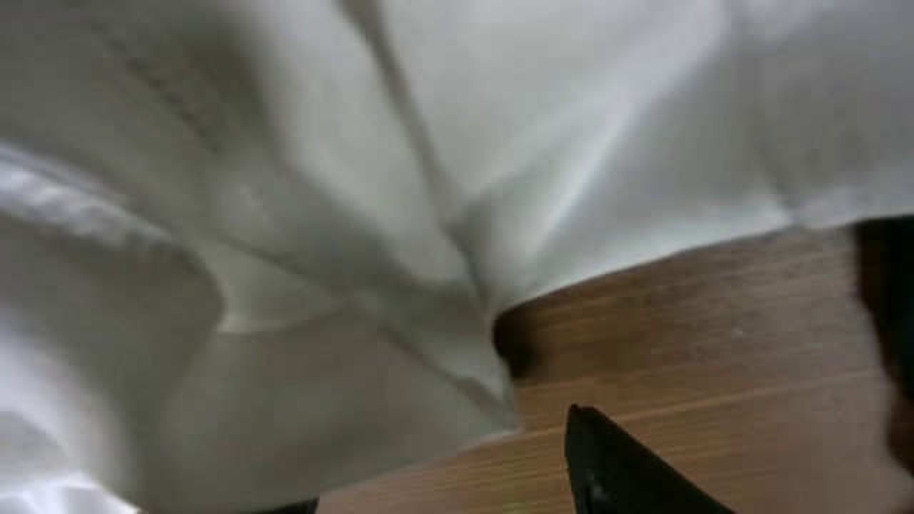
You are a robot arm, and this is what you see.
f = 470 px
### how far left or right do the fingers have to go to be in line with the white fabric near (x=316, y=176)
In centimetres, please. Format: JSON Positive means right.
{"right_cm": -2.0}

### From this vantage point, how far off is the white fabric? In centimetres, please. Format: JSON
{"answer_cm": 6.9}

